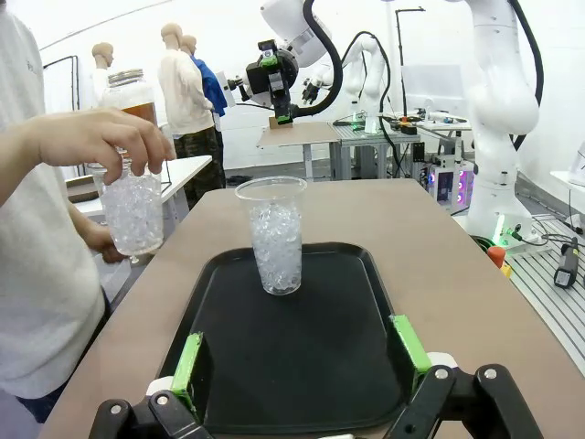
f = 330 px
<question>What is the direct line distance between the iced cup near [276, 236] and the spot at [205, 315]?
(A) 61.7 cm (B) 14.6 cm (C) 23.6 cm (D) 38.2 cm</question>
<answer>B</answer>
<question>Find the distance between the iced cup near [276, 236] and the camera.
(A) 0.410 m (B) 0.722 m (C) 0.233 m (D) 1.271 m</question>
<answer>A</answer>
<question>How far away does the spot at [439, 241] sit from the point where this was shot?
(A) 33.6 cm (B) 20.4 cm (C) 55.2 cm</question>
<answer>C</answer>
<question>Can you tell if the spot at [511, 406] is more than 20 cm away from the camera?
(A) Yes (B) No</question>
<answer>B</answer>
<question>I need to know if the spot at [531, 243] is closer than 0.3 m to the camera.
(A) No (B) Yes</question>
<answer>A</answer>
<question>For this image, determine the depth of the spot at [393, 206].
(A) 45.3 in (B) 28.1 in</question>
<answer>B</answer>
